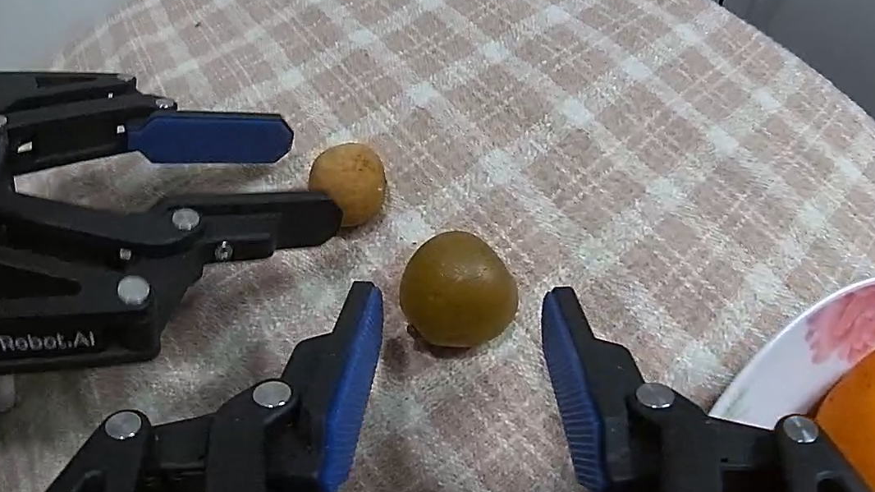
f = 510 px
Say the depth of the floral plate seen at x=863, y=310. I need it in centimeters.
Roughly 10.9 cm.
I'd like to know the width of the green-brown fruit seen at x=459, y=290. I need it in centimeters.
I'd say 3.1 cm.
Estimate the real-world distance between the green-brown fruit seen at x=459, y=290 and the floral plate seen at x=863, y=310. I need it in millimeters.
Roughly 121 mm.
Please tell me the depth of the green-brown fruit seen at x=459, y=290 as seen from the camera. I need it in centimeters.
Roughly 13.1 cm from the viewpoint.
